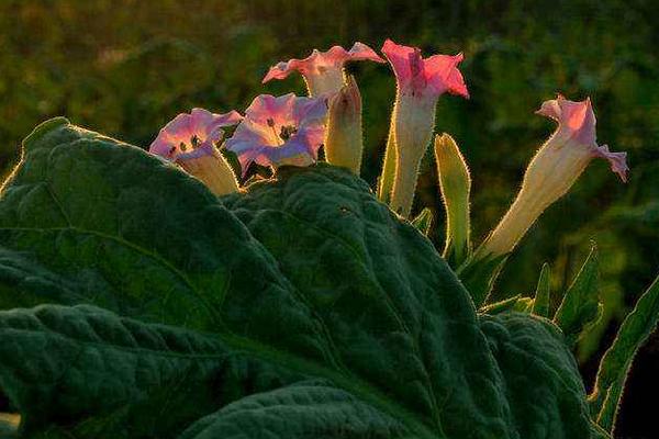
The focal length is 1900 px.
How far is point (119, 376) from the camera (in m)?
0.400
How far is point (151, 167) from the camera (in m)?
0.431
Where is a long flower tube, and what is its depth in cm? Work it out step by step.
Location: (415, 114)
Opposite edges: (395, 211), (428, 57)
Size in pixels = √((428 − 395)² + (211 − 57)²) = 157 px
Actual size ≈ 4.5 cm
Depth = focal length × actual size ÷ size in pixels = 1900 × 4.5 ÷ 157 = 54.5 cm
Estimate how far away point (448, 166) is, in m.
0.552
